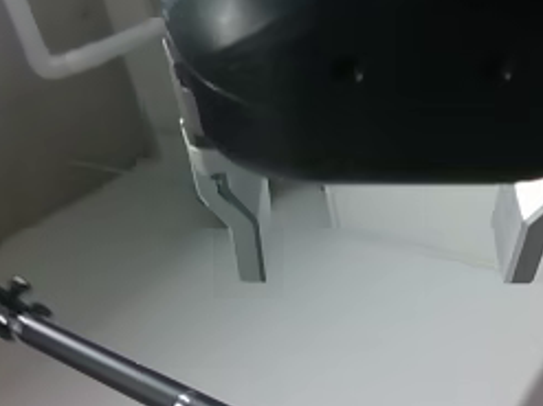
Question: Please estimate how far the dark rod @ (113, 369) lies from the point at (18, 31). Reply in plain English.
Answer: As the crow flies, the dark rod @ (113, 369) to the point at (18, 31) is 3.9 ft.

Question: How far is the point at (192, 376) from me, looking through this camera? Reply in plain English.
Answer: The camera is separated from the point at (192, 376) by 5.3 ft.

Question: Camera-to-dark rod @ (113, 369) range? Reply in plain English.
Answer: The z-distance from the camera to the dark rod @ (113, 369) is 2.1 ft.

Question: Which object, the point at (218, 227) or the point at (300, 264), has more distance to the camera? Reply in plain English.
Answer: Of the point at (218, 227) and the point at (300, 264), the one farther from the camera is the point at (218, 227).

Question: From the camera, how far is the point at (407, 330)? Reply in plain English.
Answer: Relative to the camera, the point at (407, 330) sits at a depth of 5.1 ft.

